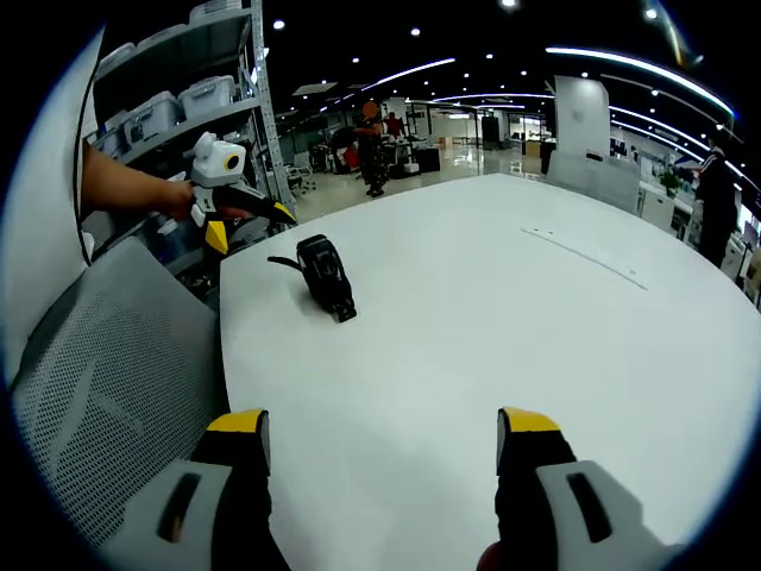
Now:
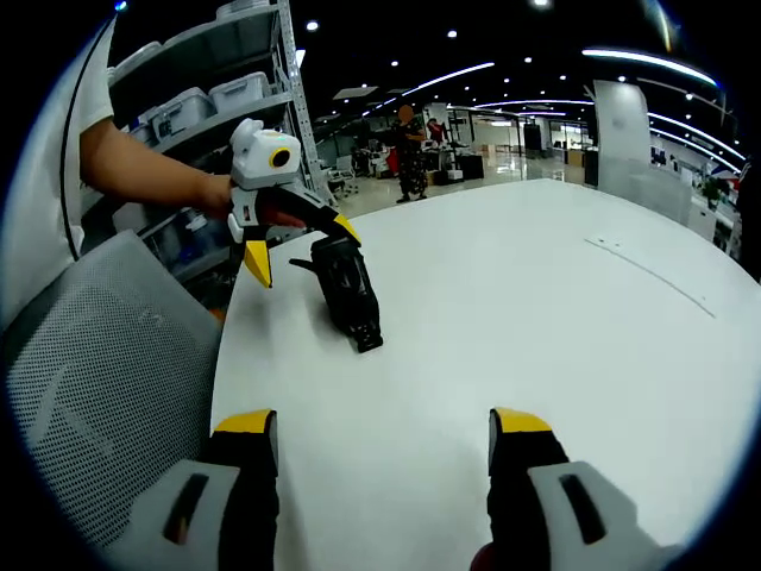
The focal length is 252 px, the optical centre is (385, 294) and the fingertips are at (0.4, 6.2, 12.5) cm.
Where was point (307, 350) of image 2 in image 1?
[293, 325]
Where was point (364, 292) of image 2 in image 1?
[340, 277]
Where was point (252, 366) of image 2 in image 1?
[248, 346]
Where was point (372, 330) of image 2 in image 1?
[348, 305]
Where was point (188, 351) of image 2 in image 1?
[193, 340]
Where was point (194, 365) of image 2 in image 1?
[200, 352]
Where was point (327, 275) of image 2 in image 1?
[311, 265]
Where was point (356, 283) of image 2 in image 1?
[335, 271]
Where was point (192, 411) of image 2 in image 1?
[200, 393]
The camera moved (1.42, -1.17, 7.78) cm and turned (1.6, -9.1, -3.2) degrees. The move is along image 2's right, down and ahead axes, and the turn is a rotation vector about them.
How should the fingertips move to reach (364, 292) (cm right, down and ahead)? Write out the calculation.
In image 1: (340, 277)
Lens distortion: small
With the camera's turn undone = (340, 277) rotated by (-1.6, 9.1, 3.2) degrees = (381, 283)
Disparity in x = 381 − 364 = 17 px
Pixels from centre = 381 − 385 = -4 px
Depth = (focal length × move right − pixels from centre × move ahead) ÷ disparity = (252 × 1.42 − (-4) × 7.78) ÷ 17 = (357.84 − (-31.12)) ÷ 17 = 388.96 ÷ 17 = 22.9 cm
Right of the camera = (x − centre x) × depth ÷ focal length = (364 − 385) × 22.9 ÷ 252 = -1.9 cm
Down from the camera = (y − centre y) × depth ÷ focal length = (292 − 294) × 22.9 ÷ 252 = -0.2 cm
From the fingertips = (right, down, depth) − fingertips = (-1.9, -0.2, 22.9) − (0.4, 6.2, 12.5) = (-2.3, -6.4, 10.4) cm
Between the fingers? no
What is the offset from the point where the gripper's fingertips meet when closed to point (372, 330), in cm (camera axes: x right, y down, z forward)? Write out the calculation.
In image 1: (348, 305)
Lens distortion: small
With the camera's turn undone = (348, 305) rotated by (-1.6, 9.1, 3.2) degrees = (387, 311)
Disparity in y = 311 − 330 = -19 px
Pixels from centre = 311 − 294 = 17 px
Depth = (focal length × move down − pixels from centre × move ahead) ÷ disparity = (252 × (-1.17) − 17 × 7.78) ÷ (-19) = (-294.84 − 132.26) ÷ (-19) = -427.1 ÷ (-19) = 22.5 cm
Right of the camera = (x − centre x) × depth ÷ focal length = (372 − 385) × 22.5 ÷ 252 = -1.2 cm
Down from the camera = (y − centre y) × depth ÷ focal length = (330 − 294) × 22.5 ÷ 252 = 3.2 cm
From the fingertips = (right, down, depth) − fingertips = (-1.2, 3.2, 22.5) − (0.4, 6.2, 12.5) = (-1.6, -3.0, 10.0) cm
Between the fingers? no
